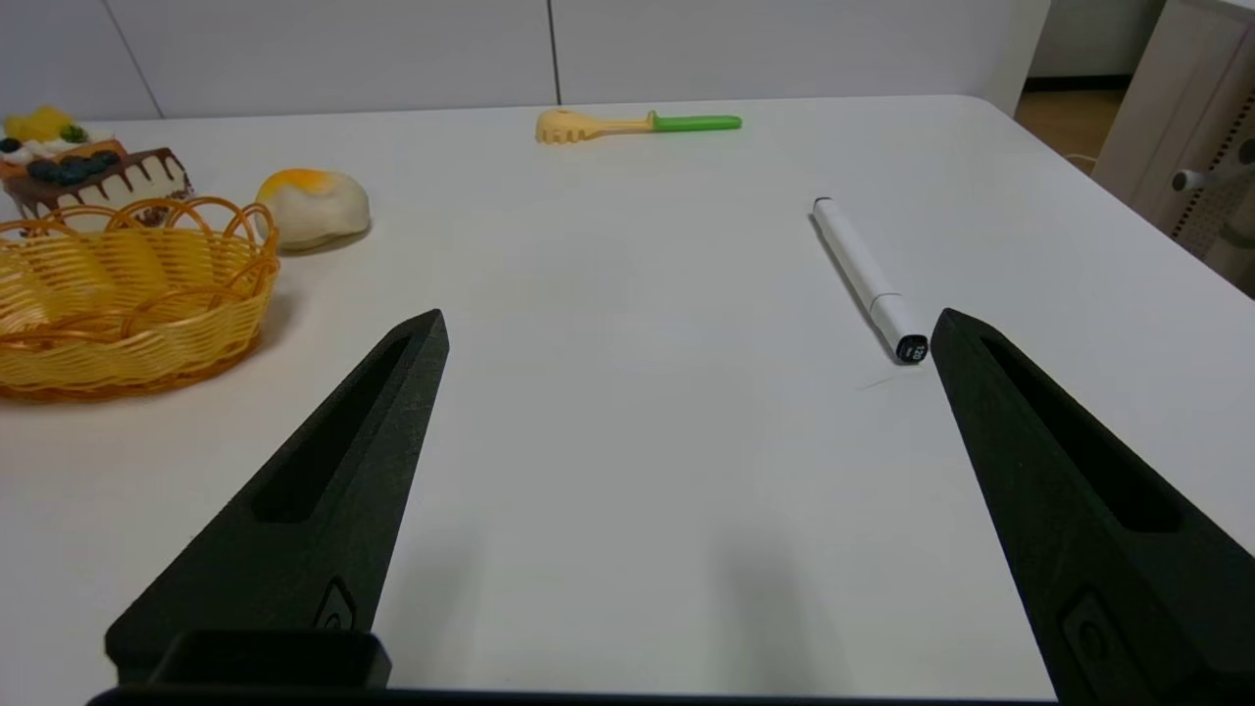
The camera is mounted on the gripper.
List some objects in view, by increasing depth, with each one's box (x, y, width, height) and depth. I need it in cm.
yellow wicker basket: [0, 197, 279, 203]; 29.9 cm
white marker: [813, 197, 115, 167]; 31.2 cm
toy cake slice: [3, 148, 189, 78]; 40.4 cm
green handled pasta spoon: [535, 109, 207, 35]; 52.9 cm

